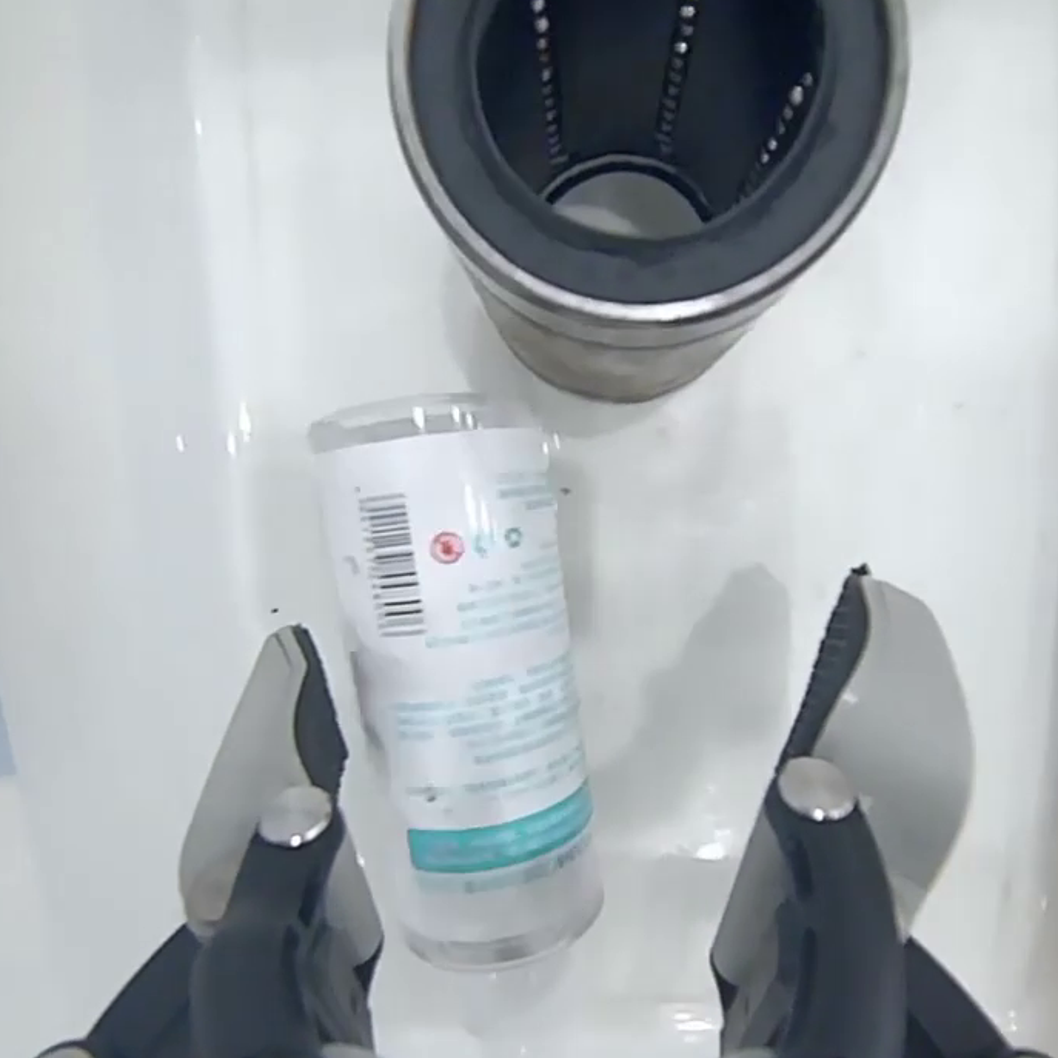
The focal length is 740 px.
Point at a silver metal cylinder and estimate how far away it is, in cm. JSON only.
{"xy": [650, 56], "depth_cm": 9.3}
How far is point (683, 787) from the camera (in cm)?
15.6
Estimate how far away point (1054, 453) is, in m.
0.141
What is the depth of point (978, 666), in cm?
15.0
